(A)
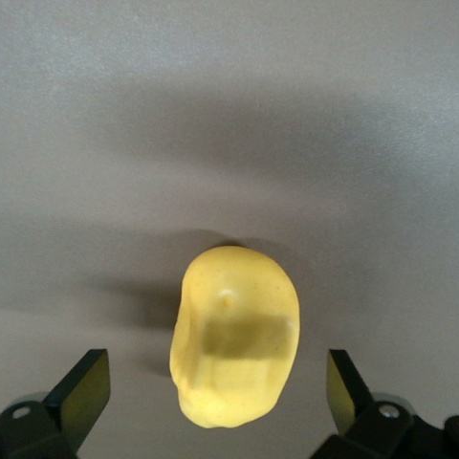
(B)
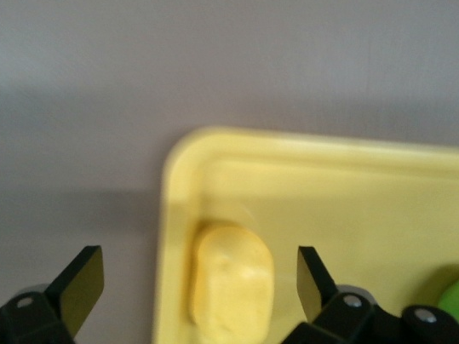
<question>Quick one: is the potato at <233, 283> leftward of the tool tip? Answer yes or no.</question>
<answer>no</answer>
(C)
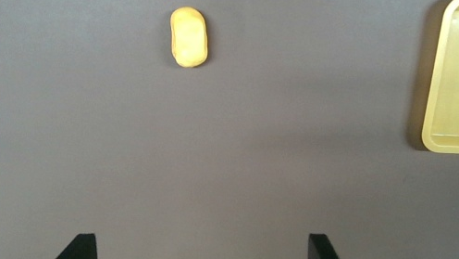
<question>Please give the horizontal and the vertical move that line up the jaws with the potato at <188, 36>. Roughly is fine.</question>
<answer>5 centimeters left and 16 centimeters up should do it.</answer>
